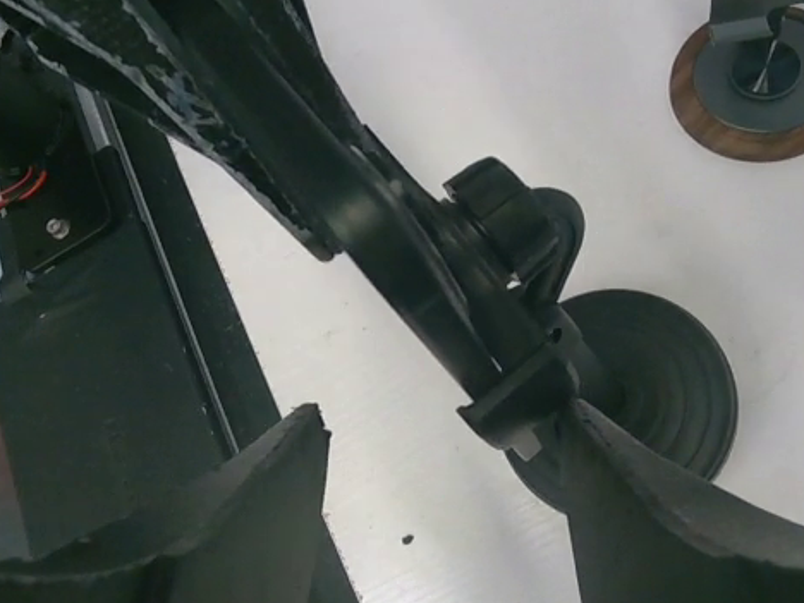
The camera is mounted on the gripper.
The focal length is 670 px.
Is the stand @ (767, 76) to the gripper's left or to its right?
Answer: Right, as far as I can tell.
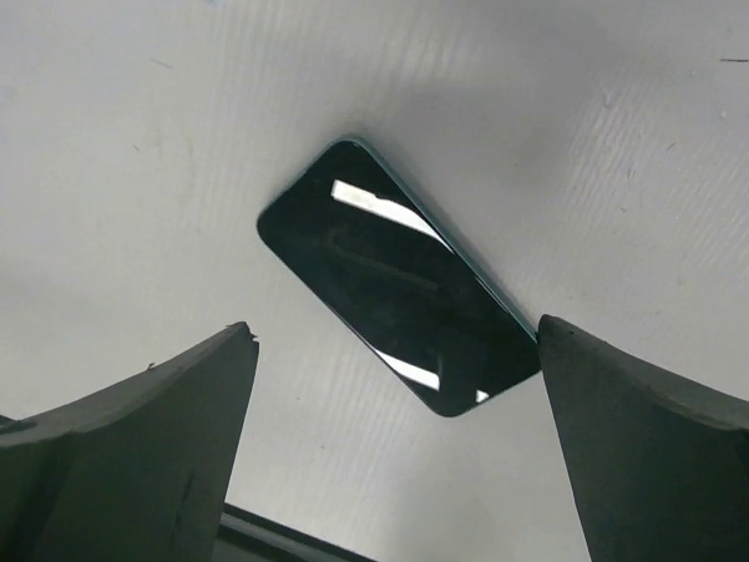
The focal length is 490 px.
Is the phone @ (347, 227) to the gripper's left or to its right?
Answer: Left, as far as I can tell.
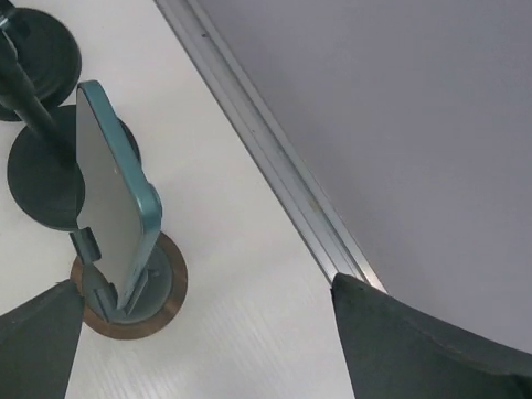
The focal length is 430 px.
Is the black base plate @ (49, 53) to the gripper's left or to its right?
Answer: Left, as far as I can tell.
